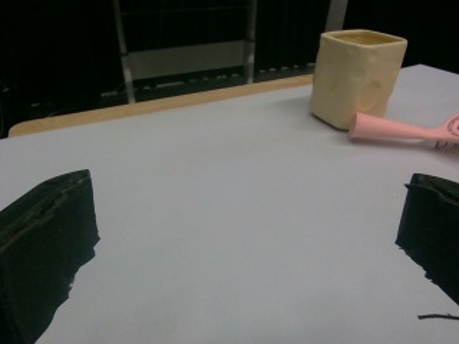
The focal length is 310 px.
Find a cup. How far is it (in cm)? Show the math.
Pixel: (360, 53)
Edges: (314, 71), (392, 87)
Size in pixels = sqrt((392 - 314)^2 + (87 - 71)^2) = 80 px
Physical size ≈ 10.0 cm
Distance = focal length * physical size / size in pixels = 310 * 10.0 / 80 = 38.8 cm
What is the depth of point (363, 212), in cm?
28.6
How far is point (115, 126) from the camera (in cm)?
43.0
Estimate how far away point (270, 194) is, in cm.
30.9
